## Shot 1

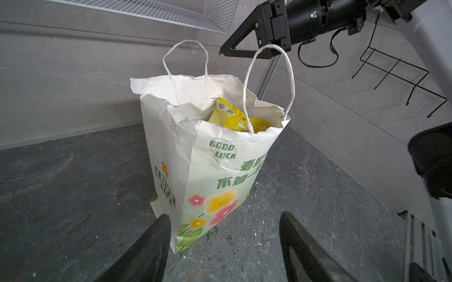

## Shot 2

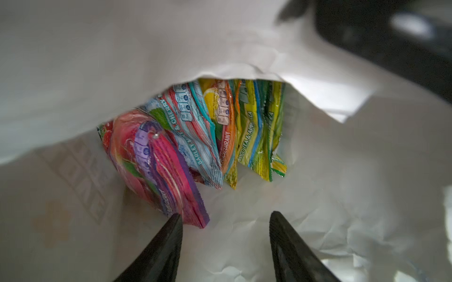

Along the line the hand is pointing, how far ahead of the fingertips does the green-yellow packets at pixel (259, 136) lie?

10.3 centimeters

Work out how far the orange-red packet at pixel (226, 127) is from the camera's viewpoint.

16.9 centimeters

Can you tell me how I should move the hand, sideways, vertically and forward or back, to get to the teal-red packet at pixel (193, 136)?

3.2 centimeters to the left, 1.1 centimeters up and 8.5 centimeters forward

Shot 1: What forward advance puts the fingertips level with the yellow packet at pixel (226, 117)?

22.9 centimeters

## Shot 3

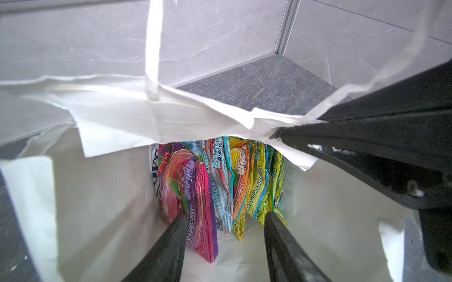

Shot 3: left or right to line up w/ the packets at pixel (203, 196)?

left

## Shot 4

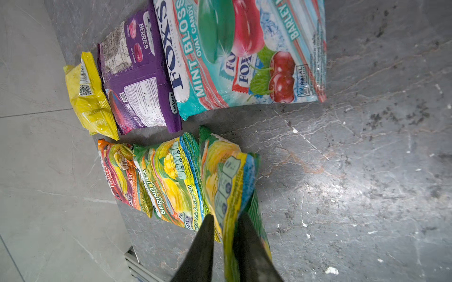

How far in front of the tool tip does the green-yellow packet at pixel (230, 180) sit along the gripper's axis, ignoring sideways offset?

1.1 centimeters

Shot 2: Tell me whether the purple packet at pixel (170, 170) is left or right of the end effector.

left

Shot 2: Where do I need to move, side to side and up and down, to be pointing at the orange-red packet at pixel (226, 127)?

0.3 centimeters to the right and 1.7 centimeters up

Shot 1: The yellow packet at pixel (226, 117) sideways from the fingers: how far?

0.5 centimeters to the right

